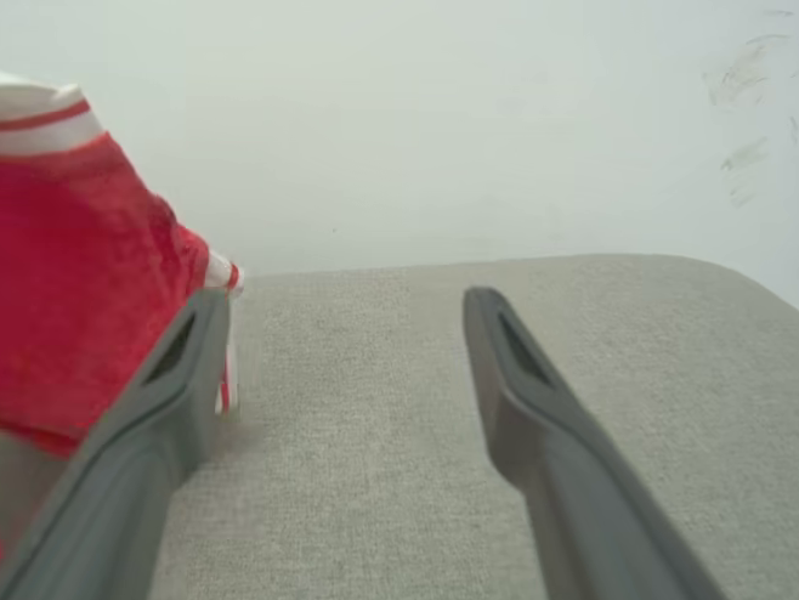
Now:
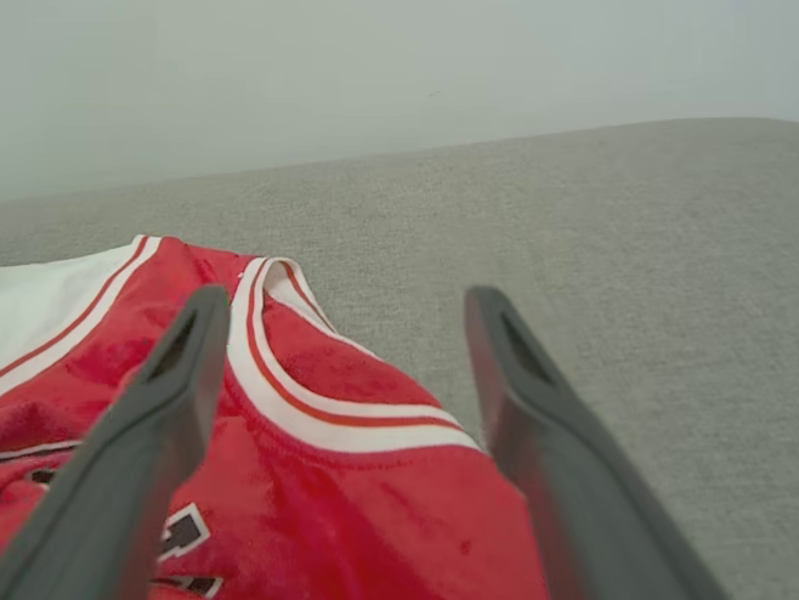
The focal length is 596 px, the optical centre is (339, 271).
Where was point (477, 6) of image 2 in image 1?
[437, 145]
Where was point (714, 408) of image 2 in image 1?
hidden
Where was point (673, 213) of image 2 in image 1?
[591, 340]
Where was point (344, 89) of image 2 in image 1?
[317, 207]
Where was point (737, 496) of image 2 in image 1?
hidden
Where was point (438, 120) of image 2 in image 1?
[401, 239]
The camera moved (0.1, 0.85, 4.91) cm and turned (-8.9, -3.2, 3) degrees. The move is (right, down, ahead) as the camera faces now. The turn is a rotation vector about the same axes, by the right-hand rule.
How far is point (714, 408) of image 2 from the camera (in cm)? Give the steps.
Same point in image 1: hidden, so can't triangulate
Depth by eye ≈ 21.6 cm
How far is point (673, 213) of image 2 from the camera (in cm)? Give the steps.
Same point in image 1: (591, 340)
Lens distortion: small
With the camera's turn undone = (591, 340) rotated by (8.9, 3.2, -3) degrees = (631, 233)
Disparity in x = 631 - 673 = -42 px
Pixels from centre = 631 - 339 = 292 px
Depth = (focal length × move right - pixels from centre × move ahead) / disparity = (596 × 0.1 - 292 × 4.91) / (-42) = (59.6 - 1433.72) / (-42) = -1374.12 / (-42) = 32.7 cm
